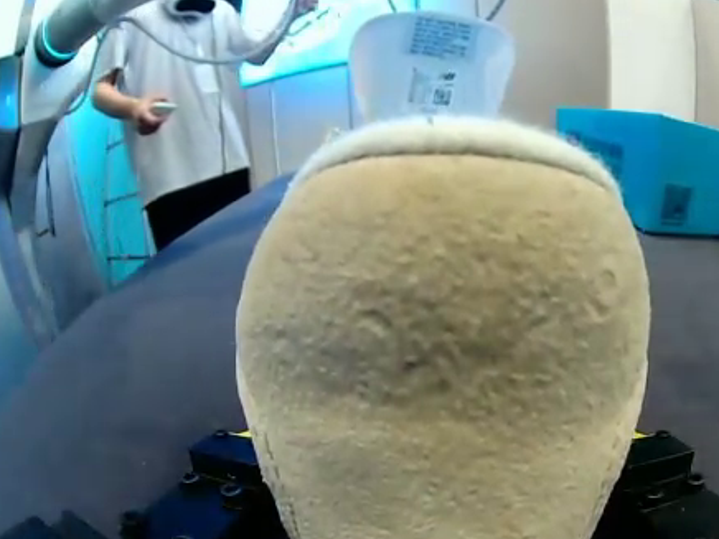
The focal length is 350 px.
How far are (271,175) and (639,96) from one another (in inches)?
81.77

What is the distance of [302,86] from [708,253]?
1935mm

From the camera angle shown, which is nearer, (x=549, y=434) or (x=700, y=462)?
(x=549, y=434)

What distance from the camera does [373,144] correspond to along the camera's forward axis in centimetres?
5.1

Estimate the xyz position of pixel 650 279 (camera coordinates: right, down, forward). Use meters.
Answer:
(0.231, 0.005, 0.208)

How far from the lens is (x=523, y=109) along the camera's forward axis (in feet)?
5.054

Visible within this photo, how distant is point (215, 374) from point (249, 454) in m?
0.138

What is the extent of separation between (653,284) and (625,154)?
8.63 inches

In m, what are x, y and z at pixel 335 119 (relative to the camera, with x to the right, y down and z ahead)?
(-0.164, -0.816, 1.789)

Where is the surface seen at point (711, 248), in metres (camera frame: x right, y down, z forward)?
(0.382, -0.033, 0.236)

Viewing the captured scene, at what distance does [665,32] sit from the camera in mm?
967

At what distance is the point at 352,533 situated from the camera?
49mm

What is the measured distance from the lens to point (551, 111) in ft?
4.731

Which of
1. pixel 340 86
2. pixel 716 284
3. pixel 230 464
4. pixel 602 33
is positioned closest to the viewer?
pixel 230 464

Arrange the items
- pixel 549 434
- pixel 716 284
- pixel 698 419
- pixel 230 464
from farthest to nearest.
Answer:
pixel 716 284 → pixel 698 419 → pixel 230 464 → pixel 549 434

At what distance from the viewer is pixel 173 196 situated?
67.9cm

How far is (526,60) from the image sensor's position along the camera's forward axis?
1396mm

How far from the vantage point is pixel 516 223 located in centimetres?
4.3

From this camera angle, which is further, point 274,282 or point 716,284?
point 716,284

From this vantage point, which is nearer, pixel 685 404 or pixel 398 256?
pixel 398 256

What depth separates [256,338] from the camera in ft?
0.190

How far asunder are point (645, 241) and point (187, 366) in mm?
427

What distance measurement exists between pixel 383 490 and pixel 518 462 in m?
0.022
